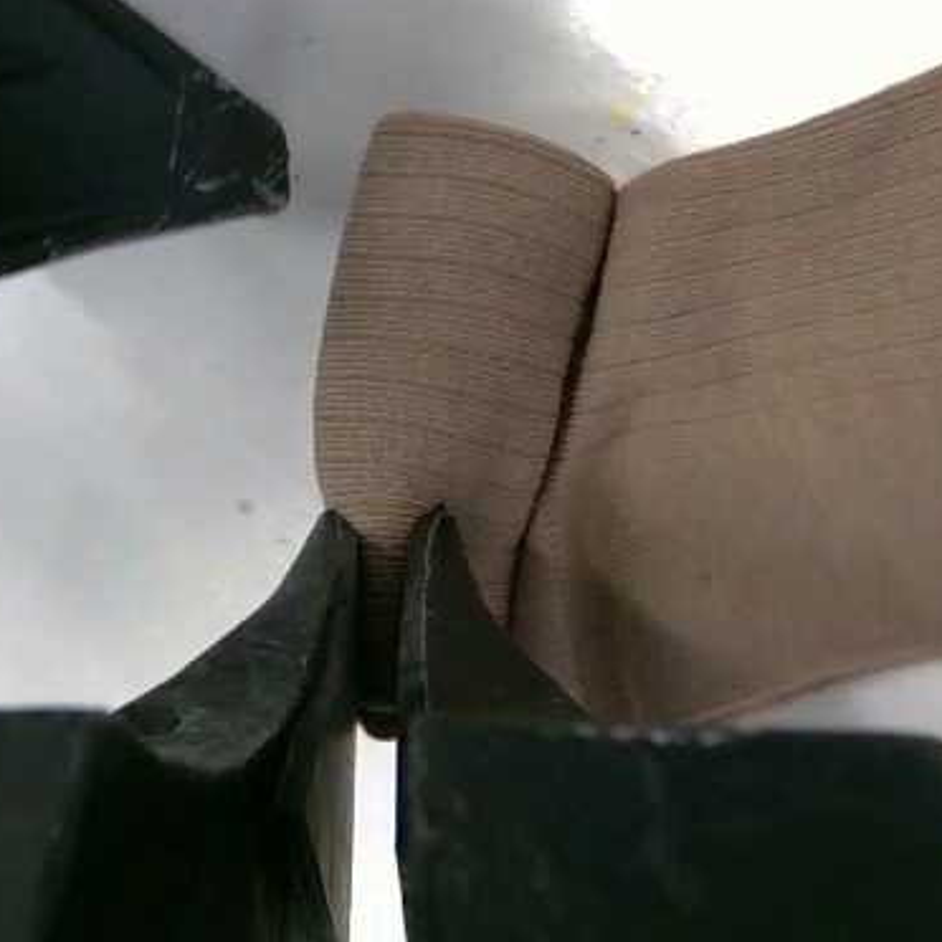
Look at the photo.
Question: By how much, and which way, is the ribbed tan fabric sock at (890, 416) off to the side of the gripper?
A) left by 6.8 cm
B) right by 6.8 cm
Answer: B

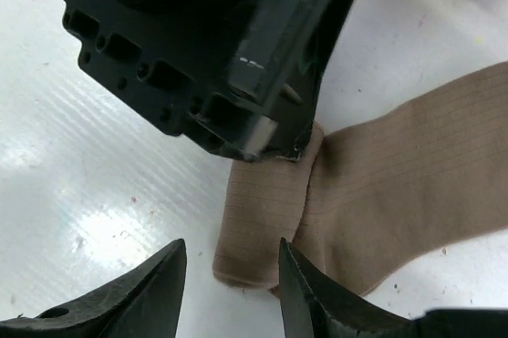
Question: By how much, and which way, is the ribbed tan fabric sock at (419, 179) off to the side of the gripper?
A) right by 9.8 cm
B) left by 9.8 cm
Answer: A

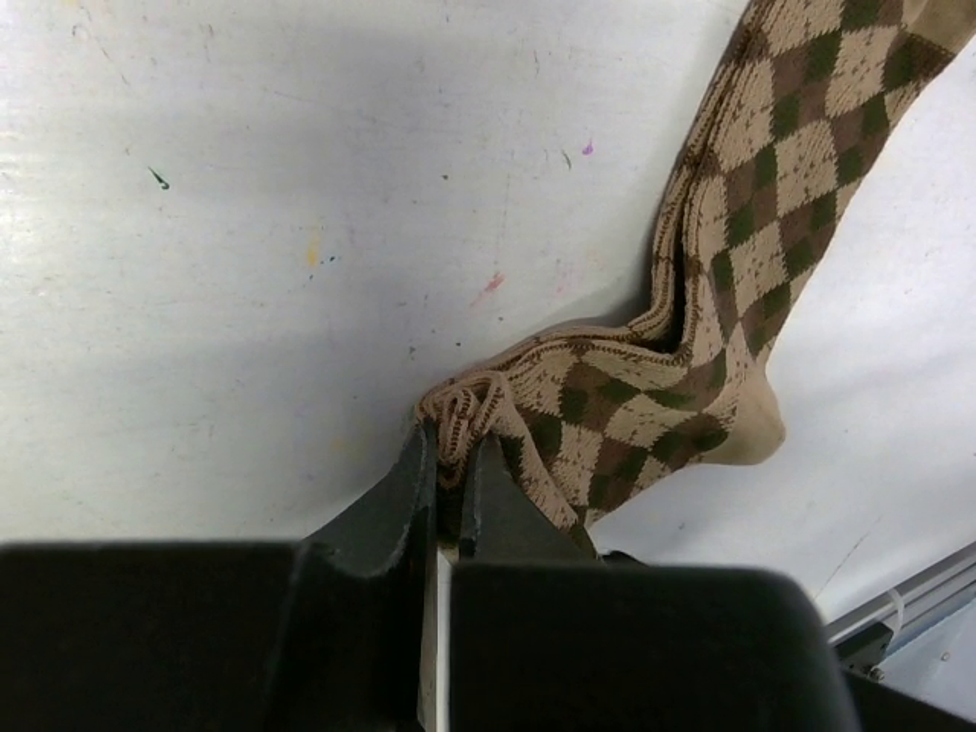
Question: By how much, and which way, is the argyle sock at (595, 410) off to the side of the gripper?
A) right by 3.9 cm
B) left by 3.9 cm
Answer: A

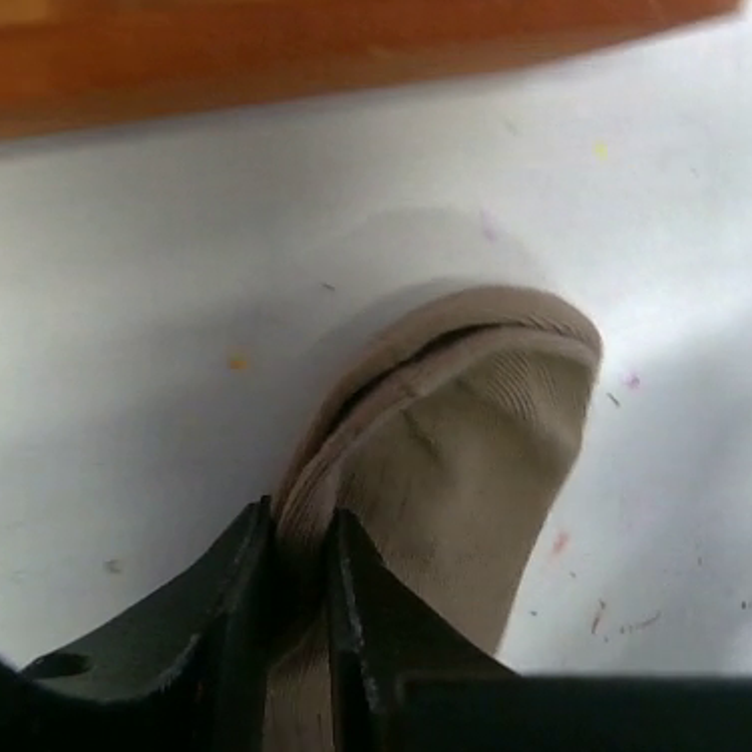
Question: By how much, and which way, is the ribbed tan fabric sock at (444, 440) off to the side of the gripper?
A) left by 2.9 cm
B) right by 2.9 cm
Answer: B

